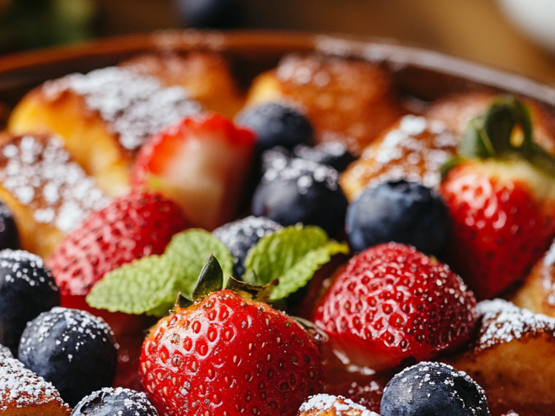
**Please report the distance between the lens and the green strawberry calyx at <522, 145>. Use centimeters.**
27.6 cm

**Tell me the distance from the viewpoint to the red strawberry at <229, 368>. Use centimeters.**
23.7 cm

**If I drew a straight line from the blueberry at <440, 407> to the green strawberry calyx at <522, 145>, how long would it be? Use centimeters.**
6.6 cm

